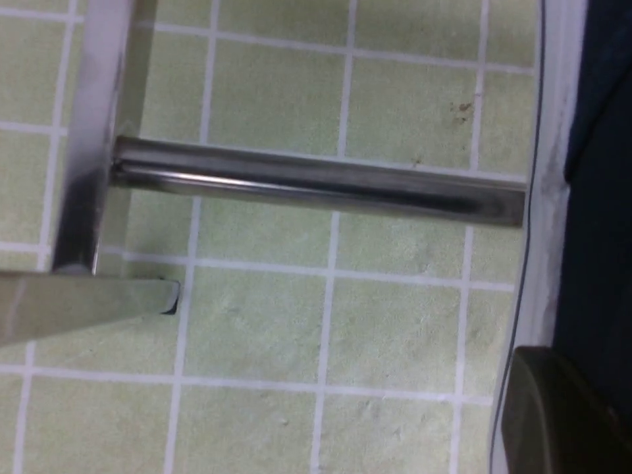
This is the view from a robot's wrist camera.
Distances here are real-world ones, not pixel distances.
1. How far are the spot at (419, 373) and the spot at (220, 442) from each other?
7.1 cm.
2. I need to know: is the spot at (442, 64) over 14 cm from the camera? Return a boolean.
True
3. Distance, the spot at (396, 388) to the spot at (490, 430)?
3.5 cm.
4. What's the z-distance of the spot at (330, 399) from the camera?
20.2 cm.
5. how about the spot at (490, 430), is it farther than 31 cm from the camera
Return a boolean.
False
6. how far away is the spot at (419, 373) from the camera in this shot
20.5 cm.
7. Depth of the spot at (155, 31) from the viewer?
20.9 cm.
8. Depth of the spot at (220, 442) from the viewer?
19.8 cm.
